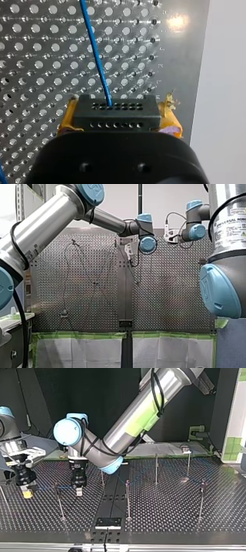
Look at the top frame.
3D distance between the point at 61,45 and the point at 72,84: 52mm
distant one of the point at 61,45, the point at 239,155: The point at 239,155
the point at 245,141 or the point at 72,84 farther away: The point at 245,141
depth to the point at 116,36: 292mm
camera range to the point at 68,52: 287mm
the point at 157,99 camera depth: 326mm
